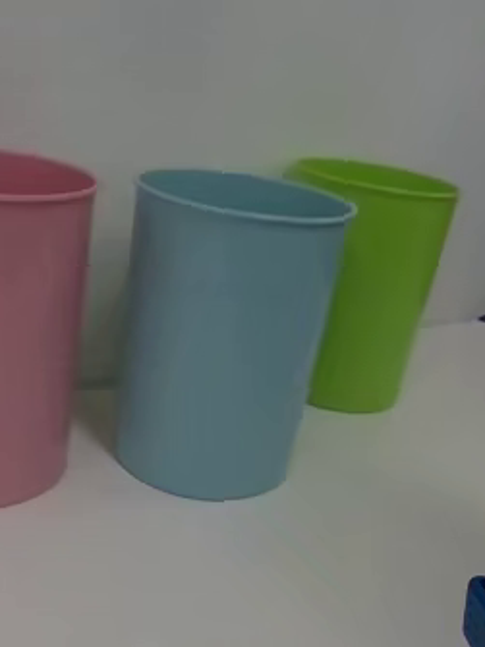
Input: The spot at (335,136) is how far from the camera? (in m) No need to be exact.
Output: 0.78 metres
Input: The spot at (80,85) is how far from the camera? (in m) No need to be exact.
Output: 0.59 metres
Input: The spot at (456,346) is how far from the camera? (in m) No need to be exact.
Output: 0.98 metres
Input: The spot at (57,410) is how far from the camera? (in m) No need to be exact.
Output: 0.51 metres
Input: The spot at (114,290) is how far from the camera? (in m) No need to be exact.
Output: 0.67 metres
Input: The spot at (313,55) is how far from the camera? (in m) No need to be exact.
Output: 0.73 metres
